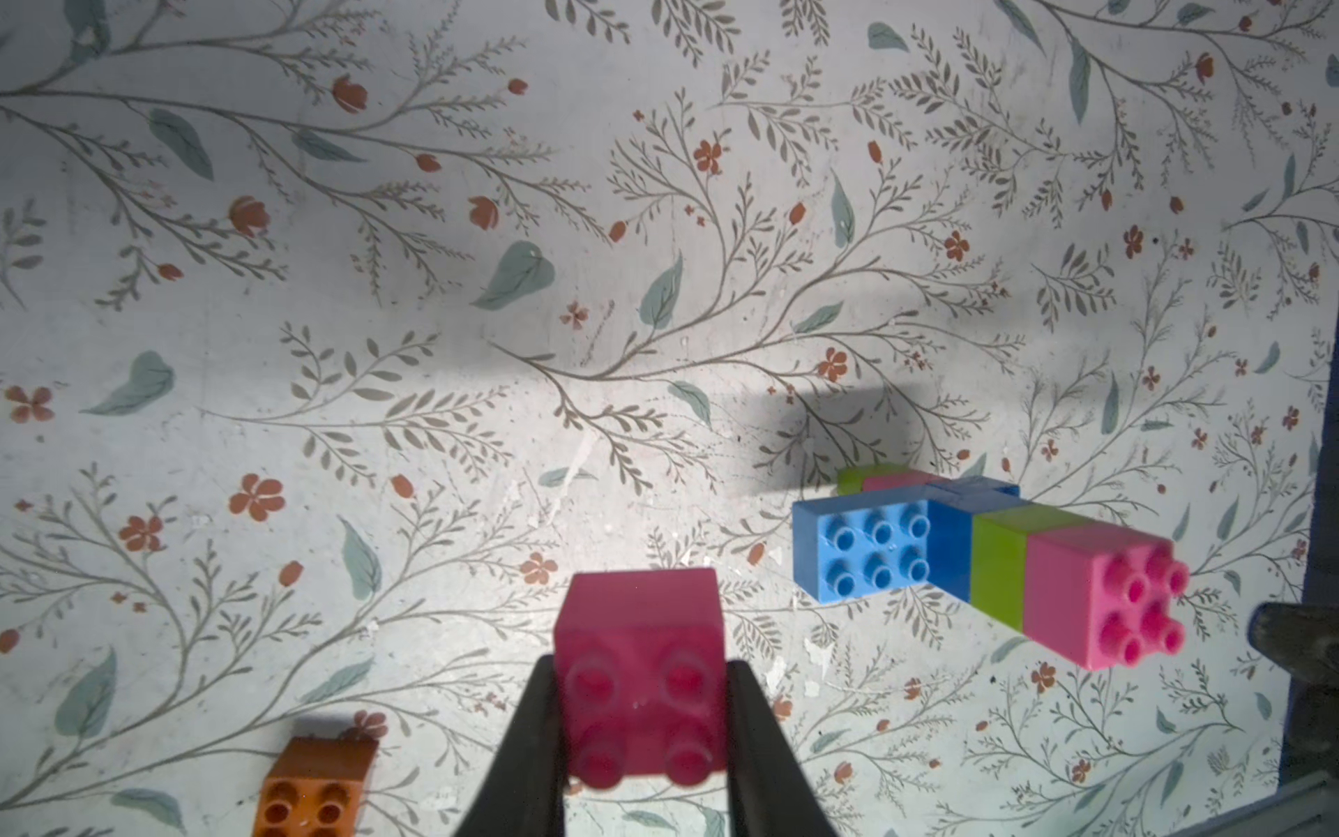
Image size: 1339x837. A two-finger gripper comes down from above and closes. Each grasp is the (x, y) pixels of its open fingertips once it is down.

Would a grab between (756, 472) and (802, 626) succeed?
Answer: No

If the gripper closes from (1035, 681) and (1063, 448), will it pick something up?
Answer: Yes

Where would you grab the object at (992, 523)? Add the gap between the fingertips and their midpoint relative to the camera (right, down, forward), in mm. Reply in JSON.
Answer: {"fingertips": [[997, 460], [1005, 689]], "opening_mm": 74, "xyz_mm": [107, 48, 152]}

